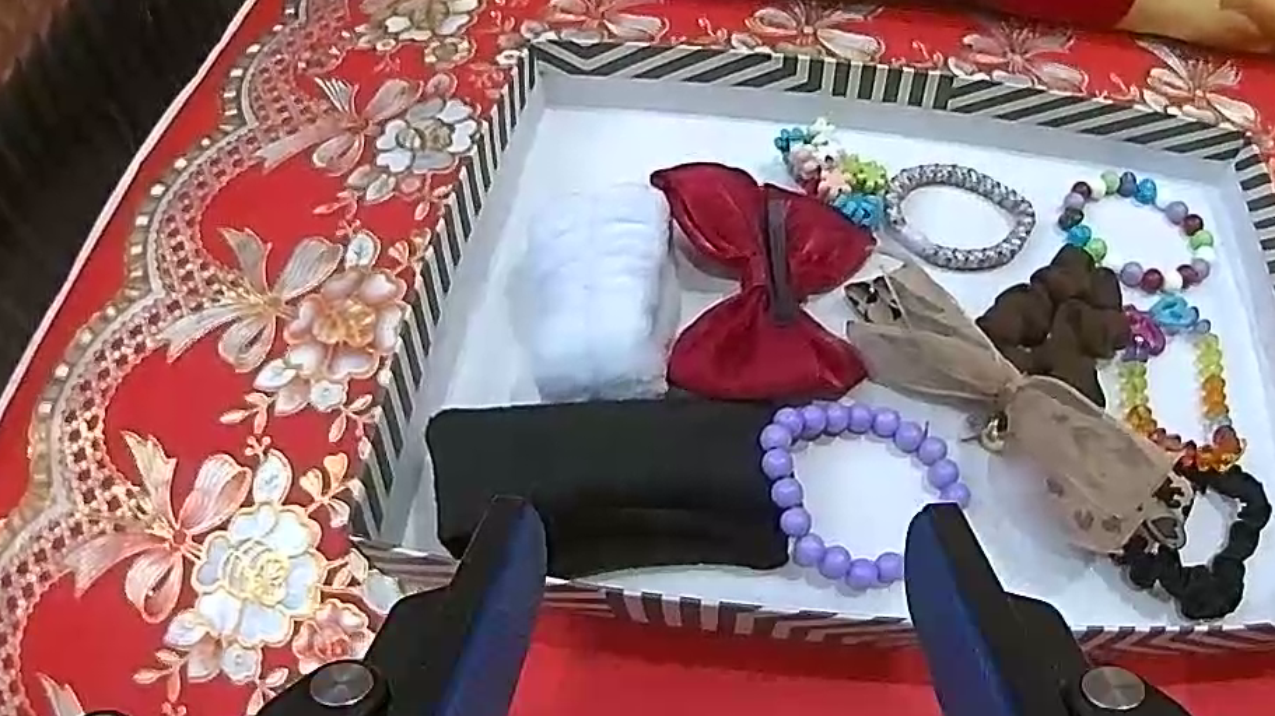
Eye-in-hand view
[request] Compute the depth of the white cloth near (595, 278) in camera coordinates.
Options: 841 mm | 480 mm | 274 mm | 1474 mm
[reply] 274 mm
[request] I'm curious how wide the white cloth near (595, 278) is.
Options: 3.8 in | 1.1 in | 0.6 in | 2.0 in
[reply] 2.0 in
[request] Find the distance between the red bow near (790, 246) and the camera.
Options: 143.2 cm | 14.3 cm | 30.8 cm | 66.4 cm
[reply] 30.8 cm
